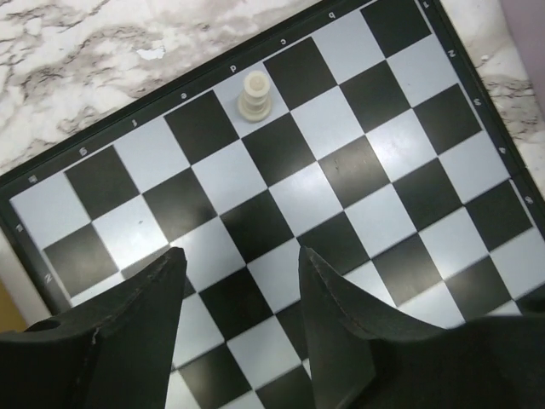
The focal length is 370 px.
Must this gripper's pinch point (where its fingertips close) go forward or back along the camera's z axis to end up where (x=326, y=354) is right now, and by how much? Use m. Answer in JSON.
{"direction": "back", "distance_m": 0.056}

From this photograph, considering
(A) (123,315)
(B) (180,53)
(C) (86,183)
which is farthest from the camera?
(B) (180,53)

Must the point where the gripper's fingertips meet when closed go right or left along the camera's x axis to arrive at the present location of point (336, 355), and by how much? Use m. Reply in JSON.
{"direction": "right", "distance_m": 0.027}

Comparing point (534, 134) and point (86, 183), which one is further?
point (534, 134)

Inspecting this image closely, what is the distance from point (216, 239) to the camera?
0.676 ft

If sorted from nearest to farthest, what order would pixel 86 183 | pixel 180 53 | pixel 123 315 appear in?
pixel 123 315 < pixel 86 183 < pixel 180 53

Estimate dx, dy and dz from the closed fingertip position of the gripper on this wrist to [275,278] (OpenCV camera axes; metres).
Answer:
(0.014, 0.021, 0.060)

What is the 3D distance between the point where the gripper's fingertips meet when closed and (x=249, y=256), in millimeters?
60

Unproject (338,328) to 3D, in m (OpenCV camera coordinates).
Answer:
(0.014, 0.027, 0.079)

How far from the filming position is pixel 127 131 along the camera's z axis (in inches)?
7.94

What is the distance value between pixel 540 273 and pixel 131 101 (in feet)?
0.868

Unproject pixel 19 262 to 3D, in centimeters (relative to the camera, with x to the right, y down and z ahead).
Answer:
(-15.2, 3.5, 21.4)

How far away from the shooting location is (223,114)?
20.6cm

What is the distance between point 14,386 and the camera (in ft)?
0.156

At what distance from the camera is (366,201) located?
0.213 m

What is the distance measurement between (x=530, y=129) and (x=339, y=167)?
5.19 inches

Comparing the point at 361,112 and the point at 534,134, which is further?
the point at 534,134

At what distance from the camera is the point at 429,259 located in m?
0.216

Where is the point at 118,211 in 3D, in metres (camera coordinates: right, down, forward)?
(-0.086, 0.004, 0.202)

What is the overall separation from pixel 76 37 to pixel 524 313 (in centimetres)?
31.4

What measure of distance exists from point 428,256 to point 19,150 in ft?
0.819

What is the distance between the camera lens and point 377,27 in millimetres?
213

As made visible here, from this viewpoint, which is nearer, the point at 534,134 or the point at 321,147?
the point at 321,147

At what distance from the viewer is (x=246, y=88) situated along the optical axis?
0.169m

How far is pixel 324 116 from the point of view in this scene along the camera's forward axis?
21.0cm

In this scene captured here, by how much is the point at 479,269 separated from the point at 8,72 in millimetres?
303

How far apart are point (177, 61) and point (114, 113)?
50 millimetres
